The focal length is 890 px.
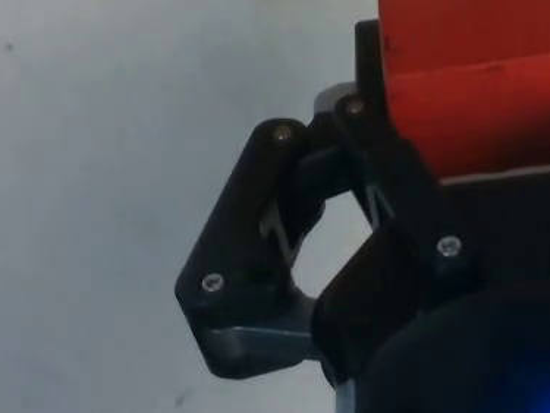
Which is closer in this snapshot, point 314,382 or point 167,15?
point 167,15

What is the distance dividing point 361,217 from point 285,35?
107mm

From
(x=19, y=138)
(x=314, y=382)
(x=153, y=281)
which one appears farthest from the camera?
(x=314, y=382)

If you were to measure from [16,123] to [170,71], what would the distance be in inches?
2.99

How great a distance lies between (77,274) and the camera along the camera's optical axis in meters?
0.469

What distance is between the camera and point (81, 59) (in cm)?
40.4

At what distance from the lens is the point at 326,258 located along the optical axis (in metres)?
0.464

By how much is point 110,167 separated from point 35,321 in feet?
0.344

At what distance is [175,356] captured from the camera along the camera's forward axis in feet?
1.643

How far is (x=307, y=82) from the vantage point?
16.13 inches

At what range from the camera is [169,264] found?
466mm

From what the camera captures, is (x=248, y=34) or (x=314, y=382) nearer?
(x=248, y=34)

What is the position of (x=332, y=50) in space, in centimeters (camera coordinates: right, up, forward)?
(2.6, 7.1, 40.0)

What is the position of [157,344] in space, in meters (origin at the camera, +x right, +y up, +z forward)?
(-0.063, -0.075, 0.496)

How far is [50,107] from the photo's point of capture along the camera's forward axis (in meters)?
0.417

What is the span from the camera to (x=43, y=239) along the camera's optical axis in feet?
1.500

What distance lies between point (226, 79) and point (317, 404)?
0.212 meters

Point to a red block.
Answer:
(481, 60)
